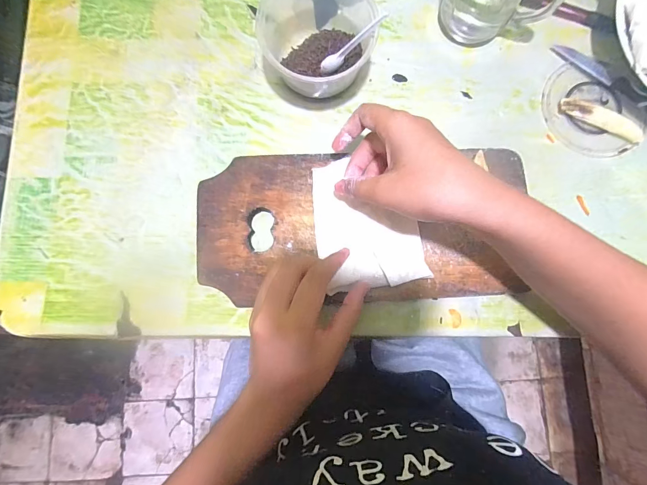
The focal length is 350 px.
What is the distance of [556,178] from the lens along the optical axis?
0.336 metres

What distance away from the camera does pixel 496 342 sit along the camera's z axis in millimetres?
1025

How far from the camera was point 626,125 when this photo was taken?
0.336 m

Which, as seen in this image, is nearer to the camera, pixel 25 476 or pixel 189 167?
pixel 189 167

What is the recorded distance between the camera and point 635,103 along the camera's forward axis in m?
0.338

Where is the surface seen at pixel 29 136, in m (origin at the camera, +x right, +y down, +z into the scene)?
(-0.285, -0.103, 0.347)

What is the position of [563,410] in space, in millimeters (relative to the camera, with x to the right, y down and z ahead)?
(693, 485, 982)

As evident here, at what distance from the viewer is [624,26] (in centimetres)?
32.2

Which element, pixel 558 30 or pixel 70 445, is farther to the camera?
pixel 70 445

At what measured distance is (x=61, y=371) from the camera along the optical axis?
104.0cm

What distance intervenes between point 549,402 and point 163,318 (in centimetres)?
112.1

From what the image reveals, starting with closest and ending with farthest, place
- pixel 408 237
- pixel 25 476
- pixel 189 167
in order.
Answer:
pixel 408 237
pixel 189 167
pixel 25 476

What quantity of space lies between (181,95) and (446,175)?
0.278m

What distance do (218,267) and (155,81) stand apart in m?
0.205

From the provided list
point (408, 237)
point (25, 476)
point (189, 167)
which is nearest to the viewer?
point (408, 237)

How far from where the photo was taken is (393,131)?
0.242m

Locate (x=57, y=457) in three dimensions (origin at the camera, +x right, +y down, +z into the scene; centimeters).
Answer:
(-76.5, 62.1, 100.5)

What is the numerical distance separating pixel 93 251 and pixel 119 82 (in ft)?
0.564

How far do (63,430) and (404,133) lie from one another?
1.286 metres

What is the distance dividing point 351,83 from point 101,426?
1.175m

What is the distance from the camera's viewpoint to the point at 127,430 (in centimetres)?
101.2

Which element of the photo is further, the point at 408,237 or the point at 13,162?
the point at 13,162

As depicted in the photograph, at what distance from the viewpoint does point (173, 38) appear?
1.197ft
